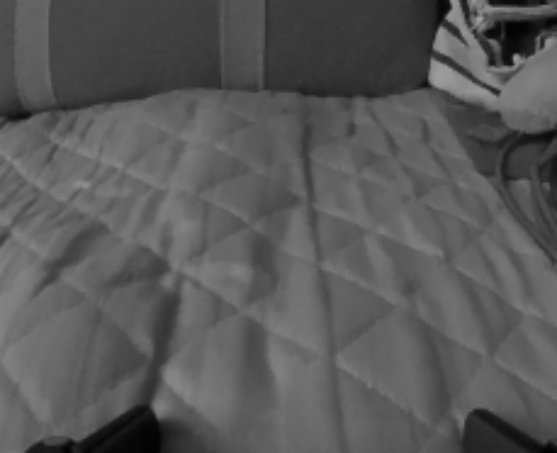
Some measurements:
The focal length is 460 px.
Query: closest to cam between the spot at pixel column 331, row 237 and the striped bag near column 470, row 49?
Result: spot at pixel column 331, row 237
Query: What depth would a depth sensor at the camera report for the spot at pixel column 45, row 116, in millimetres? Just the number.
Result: 438
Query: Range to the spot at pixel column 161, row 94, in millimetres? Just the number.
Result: 431
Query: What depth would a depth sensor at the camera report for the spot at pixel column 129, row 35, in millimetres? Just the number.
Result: 419
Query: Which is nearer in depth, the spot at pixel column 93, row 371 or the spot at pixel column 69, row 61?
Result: spot at pixel column 93, row 371
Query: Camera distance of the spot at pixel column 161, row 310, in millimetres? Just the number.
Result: 186
